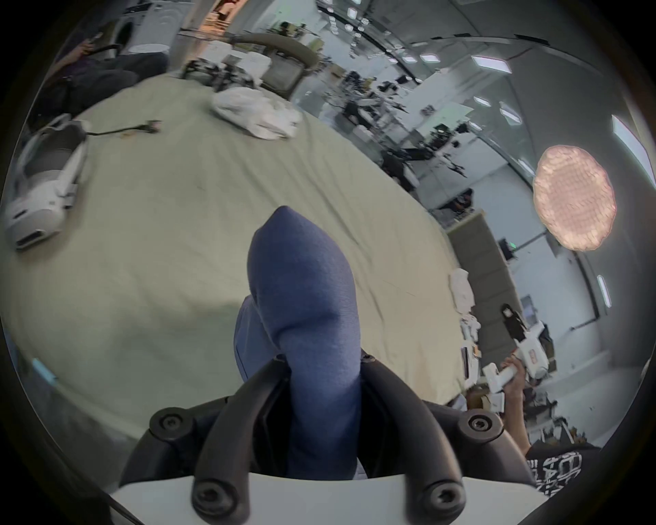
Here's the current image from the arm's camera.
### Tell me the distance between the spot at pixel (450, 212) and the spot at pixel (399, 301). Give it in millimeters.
4384mm

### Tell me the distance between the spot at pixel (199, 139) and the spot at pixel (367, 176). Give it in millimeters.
700mm

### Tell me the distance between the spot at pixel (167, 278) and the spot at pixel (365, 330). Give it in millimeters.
379mm

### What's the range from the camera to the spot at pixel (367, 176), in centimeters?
82.3cm

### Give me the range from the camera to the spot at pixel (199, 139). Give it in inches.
12.8in

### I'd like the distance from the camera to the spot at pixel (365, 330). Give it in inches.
15.7in

